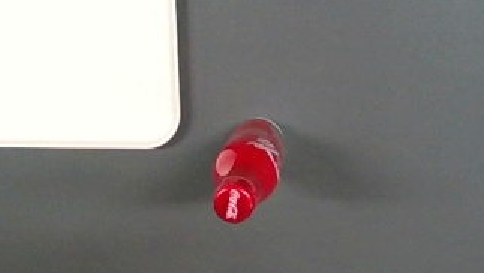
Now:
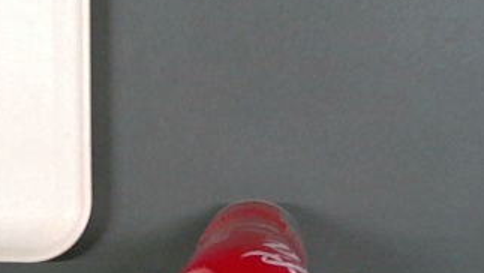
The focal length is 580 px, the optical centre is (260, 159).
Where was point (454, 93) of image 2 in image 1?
[392, 47]
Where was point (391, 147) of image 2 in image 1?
[354, 80]
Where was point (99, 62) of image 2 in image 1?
[181, 32]
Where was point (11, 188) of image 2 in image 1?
[133, 107]
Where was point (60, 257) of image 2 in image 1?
[163, 146]
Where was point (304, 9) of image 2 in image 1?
out of view
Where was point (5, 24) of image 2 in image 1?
[127, 12]
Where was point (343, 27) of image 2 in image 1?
[325, 9]
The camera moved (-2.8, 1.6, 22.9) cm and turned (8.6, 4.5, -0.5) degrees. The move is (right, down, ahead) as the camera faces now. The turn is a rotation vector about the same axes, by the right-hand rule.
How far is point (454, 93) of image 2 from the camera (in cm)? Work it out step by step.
In image 1: (392, 47)
Lens distortion: small
Without the rotation = (392, 47) rotated by (-8.6, -4.5, 0.5) degrees = (343, 137)
Disparity in x = 343 - 454 = -111 px
Pixels from centre = 343 - 260 = 83 px
Depth = (focal length * move right - pixels from centre * move ahead) / disparity = (580 * (-2.8) - 83 * 22.9) / (-111) = (-1624 - 1900.7) / (-111) = -3524.7 / (-111) = 31.8 cm
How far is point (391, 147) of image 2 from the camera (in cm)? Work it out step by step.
In image 1: (354, 80)
Lens distortion: small
Without the rotation = (354, 80) rotated by (-8.6, -4.5, 0.5) degrees = (307, 169)
Disparity in x = 307 - 391 = -84 px
Pixels from centre = 307 - 260 = 47 px
Depth = (focal length * move right - pixels from centre * move ahead) / disparity = (580 * (-2.8) - 47 * 22.9) / (-84) = (-1624 - 1076.3) / (-84) = -2700.3 / (-84) = 32.1 cm
